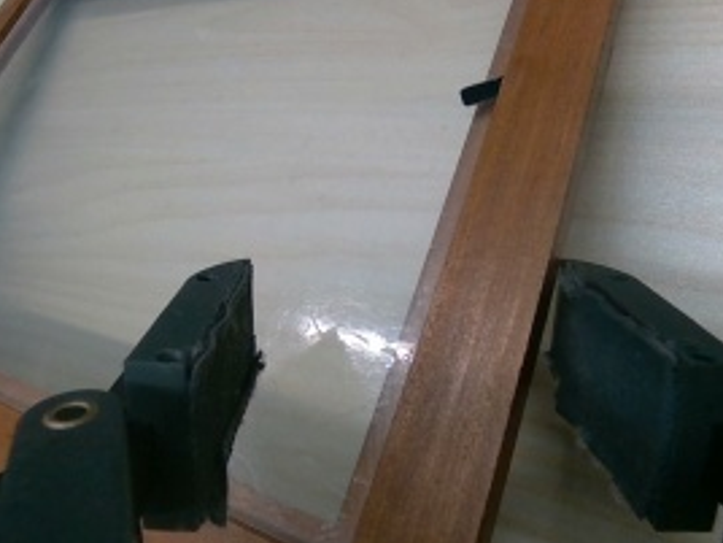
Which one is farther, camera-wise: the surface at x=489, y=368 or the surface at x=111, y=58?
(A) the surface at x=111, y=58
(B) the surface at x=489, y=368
A
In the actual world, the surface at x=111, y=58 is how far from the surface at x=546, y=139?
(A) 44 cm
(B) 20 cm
B
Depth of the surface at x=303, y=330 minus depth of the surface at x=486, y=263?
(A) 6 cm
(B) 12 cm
A
